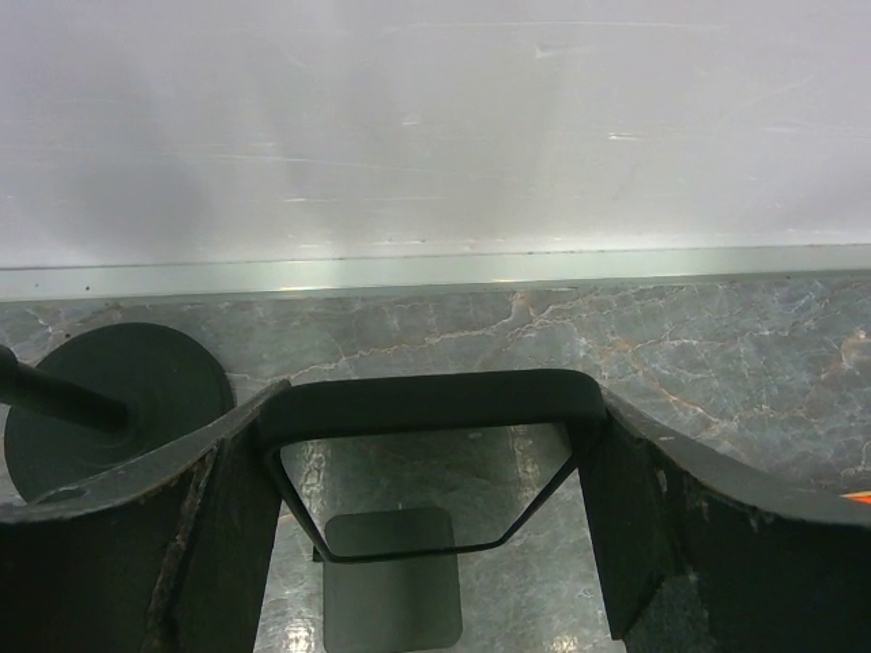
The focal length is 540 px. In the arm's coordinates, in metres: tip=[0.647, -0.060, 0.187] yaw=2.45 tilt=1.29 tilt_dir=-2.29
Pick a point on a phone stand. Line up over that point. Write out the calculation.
Phone stand: pixel (116, 395)
Spot straight below the gripper: (411, 478)
Gap right in the image ≈ -0.159 m
Gap up in the image ≈ 0.037 m
Image right, in the arm's axes = (cos(yaw), sin(yaw)) = (cos(2.45), sin(2.45)) = (-0.770, 0.638)
Image up, in the arm's axes = (-sin(yaw), cos(yaw)) = (-0.638, -0.770)
Move = gap right · image right + gap up · image up = -0.159 · (-0.770, 0.638) + 0.037 · (-0.638, -0.770) = (0.099, -0.130) m
New position = tip + move = (0.647, -0.060) + (0.099, -0.130) = (0.746, -0.190) m
Length of the move = √(0.099² + (-0.130)²) = 0.163 m
Lined up before the move (within 0.02 m)? 0.163 ≥ 0.02, so no
